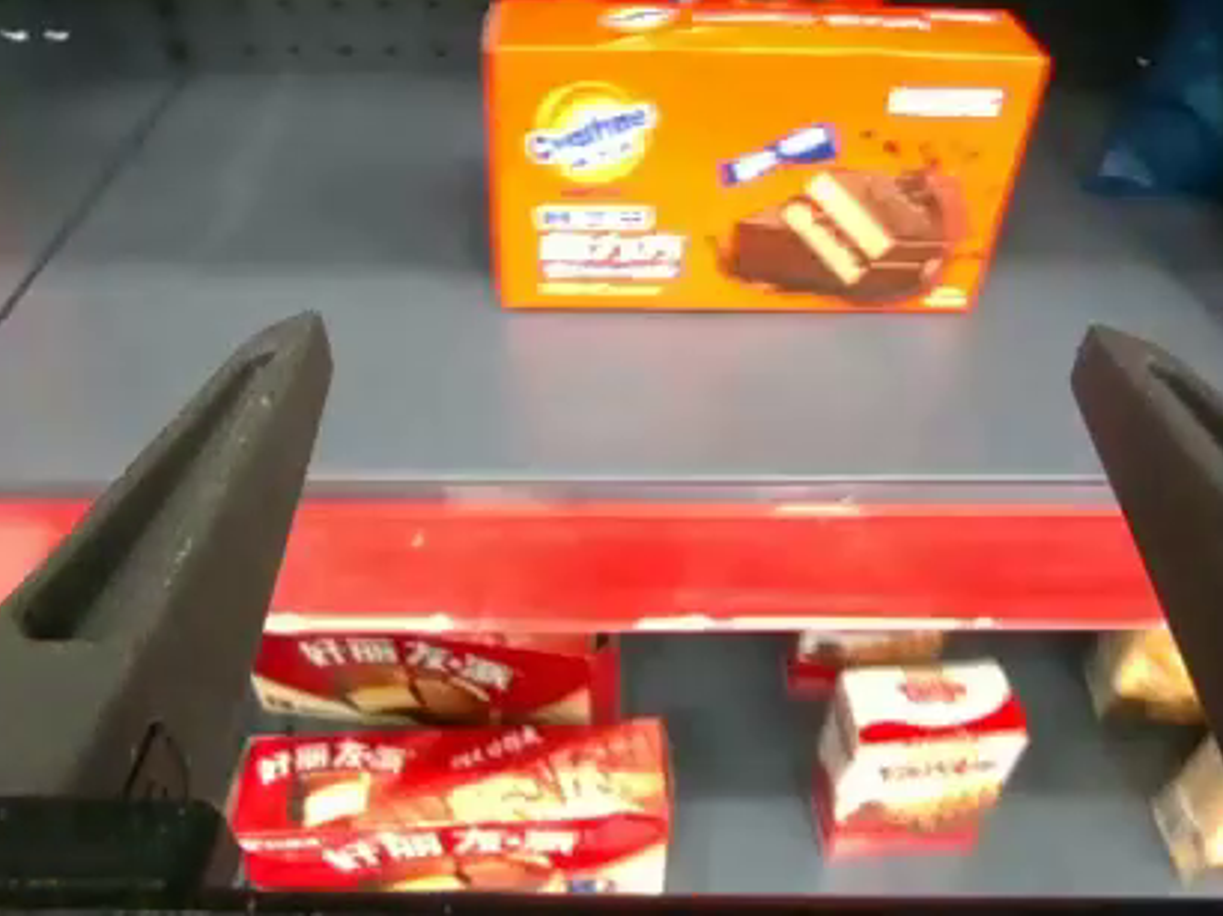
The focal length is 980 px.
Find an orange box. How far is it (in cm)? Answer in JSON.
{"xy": [753, 156], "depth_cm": 32.6}
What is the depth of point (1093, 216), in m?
0.425
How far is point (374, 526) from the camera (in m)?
0.296
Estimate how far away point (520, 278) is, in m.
0.359
